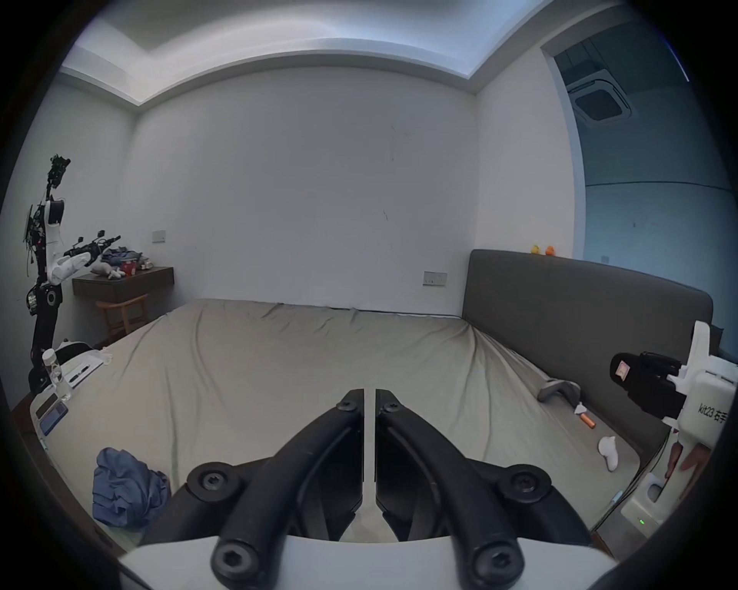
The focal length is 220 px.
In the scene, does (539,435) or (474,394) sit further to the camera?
(474,394)

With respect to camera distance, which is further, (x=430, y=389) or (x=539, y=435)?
(x=430, y=389)

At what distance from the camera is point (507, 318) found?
1.005 m

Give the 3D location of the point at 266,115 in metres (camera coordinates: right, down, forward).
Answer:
(-0.724, -1.275, 1.084)

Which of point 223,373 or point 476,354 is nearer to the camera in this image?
point 223,373

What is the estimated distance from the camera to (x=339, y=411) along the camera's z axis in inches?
3.29

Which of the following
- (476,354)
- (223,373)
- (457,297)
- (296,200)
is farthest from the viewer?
(457,297)

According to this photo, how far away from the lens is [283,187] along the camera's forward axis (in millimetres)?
1241

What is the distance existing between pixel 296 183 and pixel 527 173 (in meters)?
1.385

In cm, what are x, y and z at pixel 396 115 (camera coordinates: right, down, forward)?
(19.3, -127.2, 118.5)

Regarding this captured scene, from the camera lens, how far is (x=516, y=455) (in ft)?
1.198

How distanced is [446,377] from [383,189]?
1.166m

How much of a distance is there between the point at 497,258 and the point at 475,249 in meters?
0.274

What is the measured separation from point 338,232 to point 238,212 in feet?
2.344

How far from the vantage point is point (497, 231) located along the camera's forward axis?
3.888 feet

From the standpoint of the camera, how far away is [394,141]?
1239 millimetres

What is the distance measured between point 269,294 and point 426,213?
47.25 inches

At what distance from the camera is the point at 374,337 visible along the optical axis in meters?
1.055

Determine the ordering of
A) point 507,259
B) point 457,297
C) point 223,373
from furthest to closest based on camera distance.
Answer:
1. point 457,297
2. point 507,259
3. point 223,373

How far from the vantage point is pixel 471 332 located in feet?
3.925

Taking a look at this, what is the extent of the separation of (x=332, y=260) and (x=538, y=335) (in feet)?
4.057

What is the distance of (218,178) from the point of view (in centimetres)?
115.3

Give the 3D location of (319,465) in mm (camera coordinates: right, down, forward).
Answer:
(-16, 55, 55)
